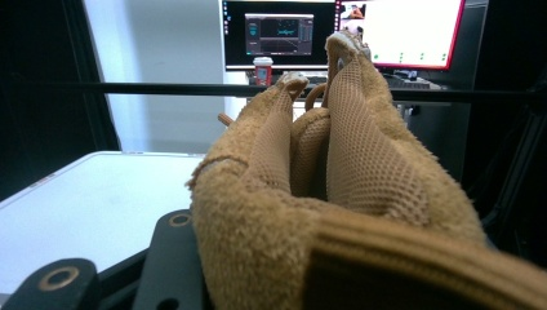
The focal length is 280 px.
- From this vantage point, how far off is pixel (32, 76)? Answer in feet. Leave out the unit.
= 4.0
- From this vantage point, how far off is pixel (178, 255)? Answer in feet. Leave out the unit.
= 0.2
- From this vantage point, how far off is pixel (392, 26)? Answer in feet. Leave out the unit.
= 4.7
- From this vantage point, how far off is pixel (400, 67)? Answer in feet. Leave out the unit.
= 4.9
